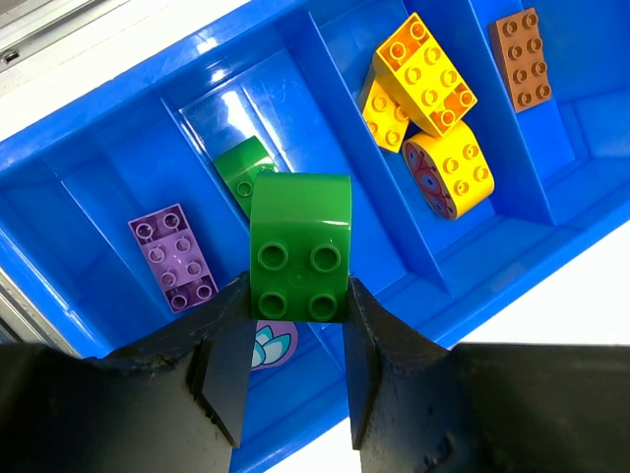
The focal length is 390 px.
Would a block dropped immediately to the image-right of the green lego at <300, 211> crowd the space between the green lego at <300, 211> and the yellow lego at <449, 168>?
yes
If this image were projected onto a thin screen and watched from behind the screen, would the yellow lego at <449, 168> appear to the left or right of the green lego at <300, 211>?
left
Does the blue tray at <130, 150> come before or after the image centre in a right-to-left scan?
after
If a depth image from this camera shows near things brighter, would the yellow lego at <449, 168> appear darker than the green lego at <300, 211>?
yes
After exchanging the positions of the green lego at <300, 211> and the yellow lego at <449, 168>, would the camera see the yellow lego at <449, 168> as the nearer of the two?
yes
